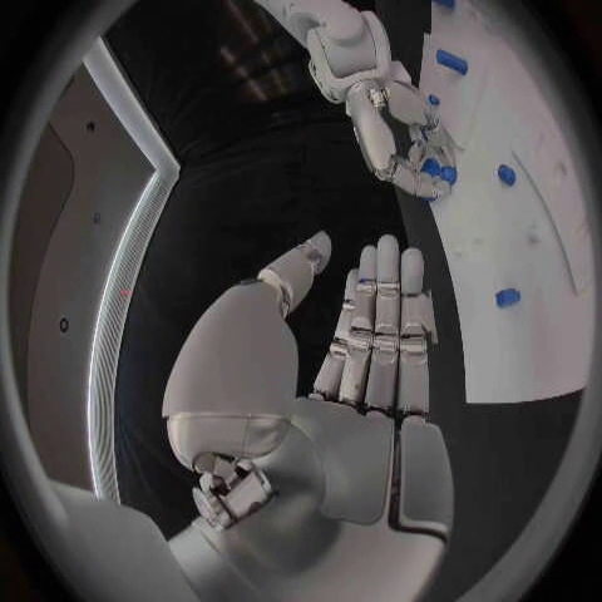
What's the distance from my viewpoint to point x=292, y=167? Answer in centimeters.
89.2 cm
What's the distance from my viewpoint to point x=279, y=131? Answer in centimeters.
108.3 cm
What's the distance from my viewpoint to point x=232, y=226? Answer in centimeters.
83.7 cm
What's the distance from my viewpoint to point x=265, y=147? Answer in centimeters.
103.7 cm
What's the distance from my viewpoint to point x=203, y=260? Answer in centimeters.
80.9 cm
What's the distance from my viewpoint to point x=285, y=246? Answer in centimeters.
71.5 cm
